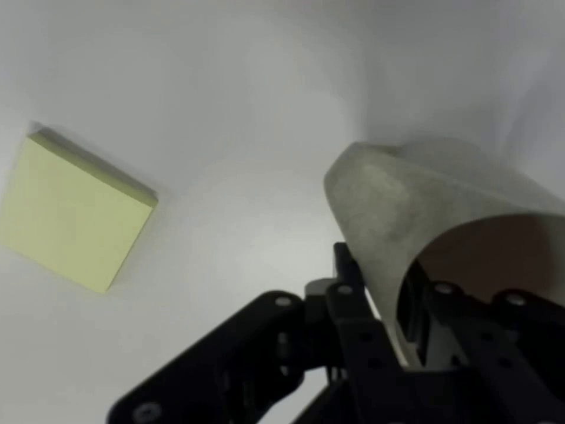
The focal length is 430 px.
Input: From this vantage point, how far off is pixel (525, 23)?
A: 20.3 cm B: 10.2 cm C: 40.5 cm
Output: A
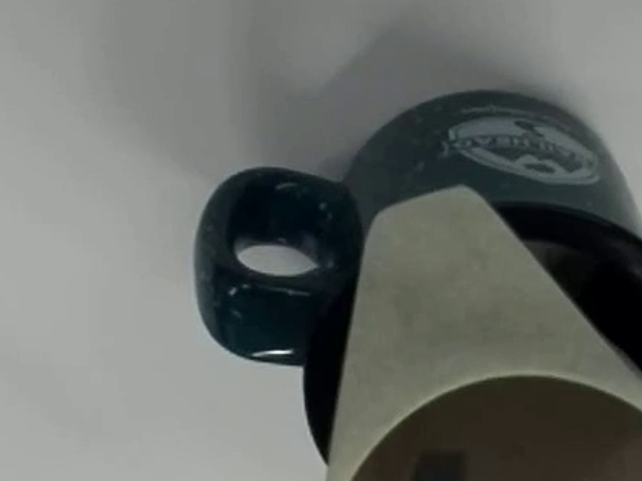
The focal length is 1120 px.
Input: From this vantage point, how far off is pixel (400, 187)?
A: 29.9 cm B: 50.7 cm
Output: A
